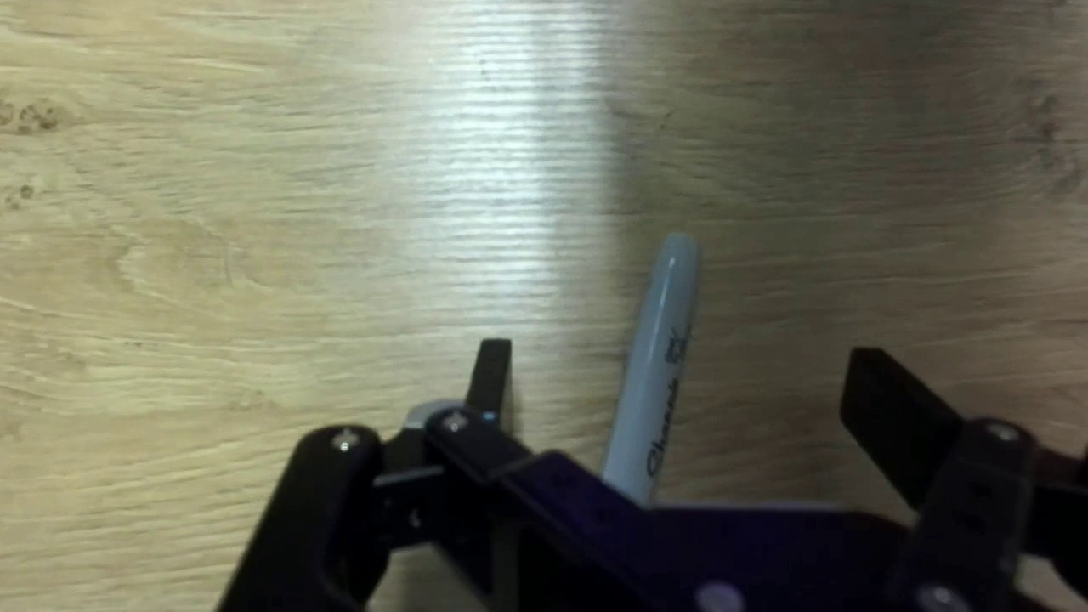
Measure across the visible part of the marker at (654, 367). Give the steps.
Physical size ≈ 1.6 cm
Opposite edges: (628, 361), (681, 374)
Size in the image = √((681 − 628)² + (374 − 361)²) = 55 px
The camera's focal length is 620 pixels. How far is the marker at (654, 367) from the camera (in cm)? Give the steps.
Depth = focal length × physical size / size in the image = 620 × 1.6 / 55 = 18.0 cm
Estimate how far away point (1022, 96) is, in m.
0.208
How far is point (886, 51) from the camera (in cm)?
20.9
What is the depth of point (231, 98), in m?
0.197
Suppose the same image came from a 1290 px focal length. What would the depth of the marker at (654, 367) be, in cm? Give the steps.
Depth = focal length × physical size / size in the image = 1290 × 1.6 / 55 = 37.5 cm
